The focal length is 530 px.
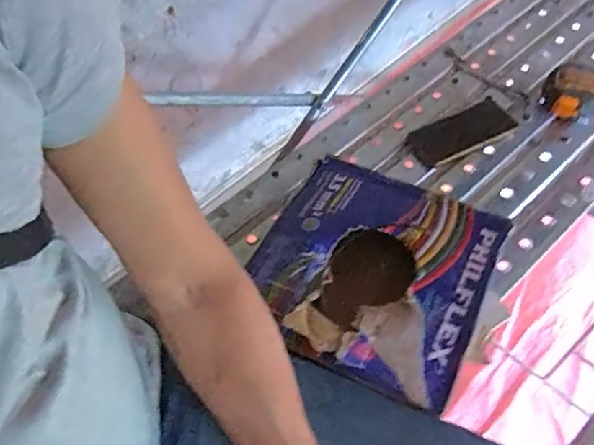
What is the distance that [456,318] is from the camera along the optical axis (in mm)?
568

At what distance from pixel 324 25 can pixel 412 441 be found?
88.6 cm

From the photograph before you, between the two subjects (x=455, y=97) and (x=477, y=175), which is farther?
(x=455, y=97)

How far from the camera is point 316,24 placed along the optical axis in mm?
1098

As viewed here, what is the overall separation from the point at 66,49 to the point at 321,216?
42.9 cm

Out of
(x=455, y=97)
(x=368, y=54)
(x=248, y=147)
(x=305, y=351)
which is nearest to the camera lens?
(x=305, y=351)

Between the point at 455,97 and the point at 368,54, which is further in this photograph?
the point at 368,54

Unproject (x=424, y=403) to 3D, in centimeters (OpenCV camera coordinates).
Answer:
(12.6, 17.8, 51.7)

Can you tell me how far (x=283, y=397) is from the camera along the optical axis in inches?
17.00

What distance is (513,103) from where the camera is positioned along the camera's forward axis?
85.6cm

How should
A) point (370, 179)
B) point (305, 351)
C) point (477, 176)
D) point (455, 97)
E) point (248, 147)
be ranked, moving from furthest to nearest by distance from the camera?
point (248, 147)
point (455, 97)
point (477, 176)
point (370, 179)
point (305, 351)

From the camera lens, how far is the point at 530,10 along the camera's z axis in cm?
101.6

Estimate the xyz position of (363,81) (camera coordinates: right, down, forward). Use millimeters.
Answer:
(180, -381, 1424)

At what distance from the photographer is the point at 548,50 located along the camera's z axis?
2.995 ft

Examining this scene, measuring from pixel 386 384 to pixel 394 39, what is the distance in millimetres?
1110

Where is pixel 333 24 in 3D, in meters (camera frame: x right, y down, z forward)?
(0.078, -0.427, 1.132)

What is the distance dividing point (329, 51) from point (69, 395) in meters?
0.990

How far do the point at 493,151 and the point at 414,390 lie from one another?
1.412 feet

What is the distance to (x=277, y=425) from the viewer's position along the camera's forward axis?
429 millimetres

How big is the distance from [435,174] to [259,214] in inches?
10.82

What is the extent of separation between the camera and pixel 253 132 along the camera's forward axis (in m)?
1.203

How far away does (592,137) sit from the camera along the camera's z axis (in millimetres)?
793

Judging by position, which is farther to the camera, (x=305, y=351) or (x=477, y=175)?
(x=477, y=175)
